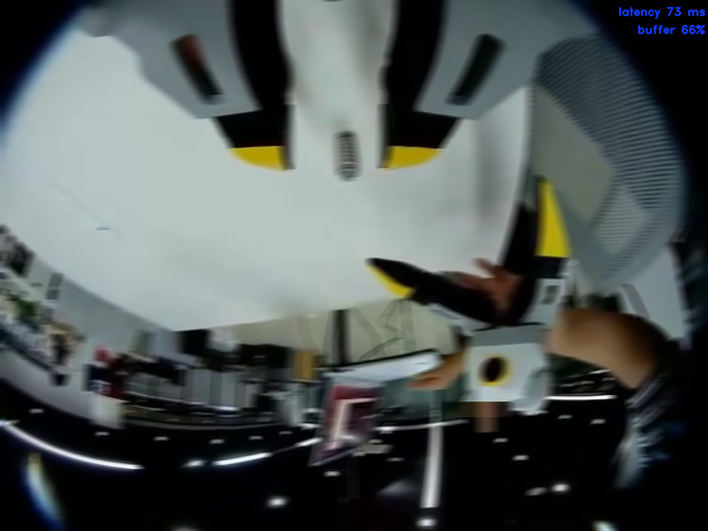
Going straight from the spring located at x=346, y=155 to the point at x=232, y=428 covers 6002mm.
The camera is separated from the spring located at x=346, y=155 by 159mm.
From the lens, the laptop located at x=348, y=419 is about 550mm away.
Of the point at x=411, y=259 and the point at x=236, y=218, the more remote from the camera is the point at x=411, y=259.
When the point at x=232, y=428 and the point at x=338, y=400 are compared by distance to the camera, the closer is the point at x=338, y=400.
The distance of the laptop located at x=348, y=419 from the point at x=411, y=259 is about 479mm.
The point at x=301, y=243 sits 321mm from the camera.
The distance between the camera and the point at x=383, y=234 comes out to 309mm.
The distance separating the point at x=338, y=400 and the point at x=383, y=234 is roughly 436mm.
